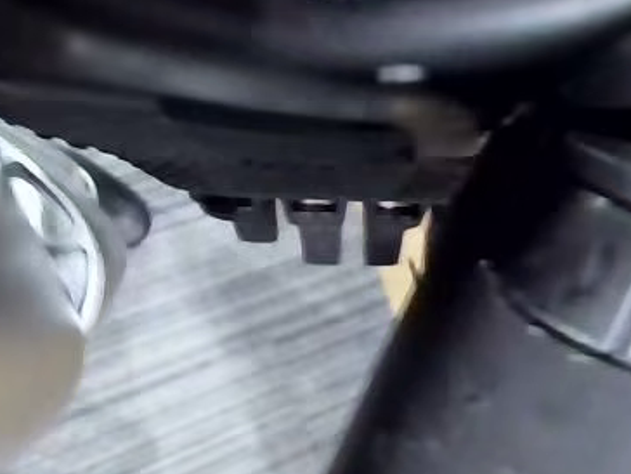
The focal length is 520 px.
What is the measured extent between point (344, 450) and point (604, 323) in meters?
0.032

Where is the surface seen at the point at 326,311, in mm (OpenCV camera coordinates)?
(14, 88, 616)

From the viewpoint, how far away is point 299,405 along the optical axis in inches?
23.88

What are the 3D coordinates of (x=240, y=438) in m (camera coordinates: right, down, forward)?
(-0.089, 0.235, 0.598)

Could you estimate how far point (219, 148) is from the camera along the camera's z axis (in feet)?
0.222

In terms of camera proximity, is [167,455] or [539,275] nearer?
[539,275]

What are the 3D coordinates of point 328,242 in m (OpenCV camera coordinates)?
(0.003, 0.001, 0.121)

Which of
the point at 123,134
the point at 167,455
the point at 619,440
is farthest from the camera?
the point at 167,455

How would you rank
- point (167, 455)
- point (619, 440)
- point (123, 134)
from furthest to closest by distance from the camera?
point (167, 455) → point (123, 134) → point (619, 440)

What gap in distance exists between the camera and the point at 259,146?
0.066 meters

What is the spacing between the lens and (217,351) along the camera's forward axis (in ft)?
1.977

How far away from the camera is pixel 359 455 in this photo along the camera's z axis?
0.055 meters

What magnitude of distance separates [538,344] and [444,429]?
0.013m

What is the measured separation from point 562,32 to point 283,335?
58.5 cm

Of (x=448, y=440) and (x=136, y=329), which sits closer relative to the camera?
(x=448, y=440)

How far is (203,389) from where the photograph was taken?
59.9 centimetres

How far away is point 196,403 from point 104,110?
586mm

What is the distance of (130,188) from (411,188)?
57.0 cm

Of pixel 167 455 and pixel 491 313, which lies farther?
pixel 167 455

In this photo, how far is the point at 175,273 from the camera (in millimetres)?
605

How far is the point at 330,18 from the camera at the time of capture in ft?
0.154

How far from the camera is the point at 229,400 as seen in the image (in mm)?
600

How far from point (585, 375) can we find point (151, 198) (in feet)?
1.961
